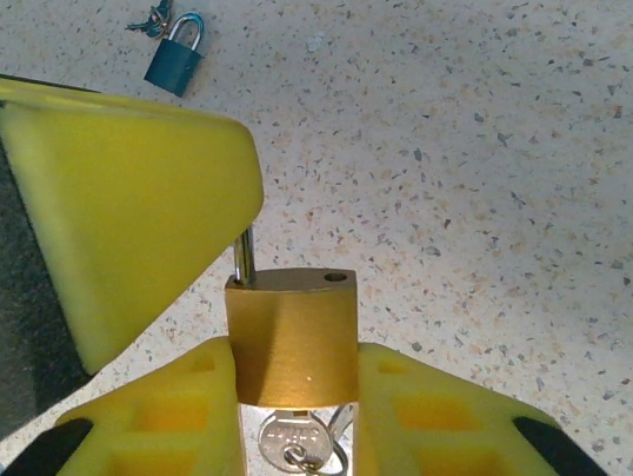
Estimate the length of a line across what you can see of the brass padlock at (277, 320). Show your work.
True span ≈ 2.5 cm
Endpoints: (227, 320), (357, 320)
Span in pixels = 357 - 227 = 130 px
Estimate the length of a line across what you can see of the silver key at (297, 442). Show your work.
True span ≈ 1.6 cm
Endpoints: (259, 442), (332, 442)
Span in pixels = 332 - 259 = 73 px
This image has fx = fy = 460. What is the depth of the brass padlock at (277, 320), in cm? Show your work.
Distance = focal length × true span / span in pixels = 460 × 2.5 / 130 = 8.8 cm
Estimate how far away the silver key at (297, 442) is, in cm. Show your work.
Distance = focal length × true span / span in pixels = 460 × 1.6 / 73 = 10.1 cm
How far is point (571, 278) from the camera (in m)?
0.156
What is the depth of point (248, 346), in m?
0.087
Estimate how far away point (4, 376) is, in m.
0.052
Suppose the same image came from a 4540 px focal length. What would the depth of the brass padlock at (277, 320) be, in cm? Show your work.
Distance = focal length × true span / span in pixels = 4540 × 2.5 / 130 = 87.3 cm
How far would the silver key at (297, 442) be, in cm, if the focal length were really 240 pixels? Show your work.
Distance = focal length × true span / span in pixels = 240 × 1.6 / 73 = 5.3 cm
